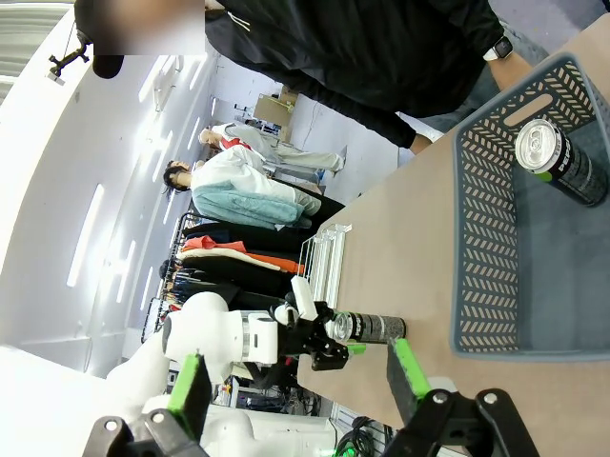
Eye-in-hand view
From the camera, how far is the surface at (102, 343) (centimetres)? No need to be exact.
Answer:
360 cm
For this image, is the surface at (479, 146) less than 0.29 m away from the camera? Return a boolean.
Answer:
false
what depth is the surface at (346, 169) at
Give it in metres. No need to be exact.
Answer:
3.20 m
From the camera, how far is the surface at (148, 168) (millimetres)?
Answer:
4149 mm
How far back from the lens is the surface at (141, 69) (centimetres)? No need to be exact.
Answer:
325 cm
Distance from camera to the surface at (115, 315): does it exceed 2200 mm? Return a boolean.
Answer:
true
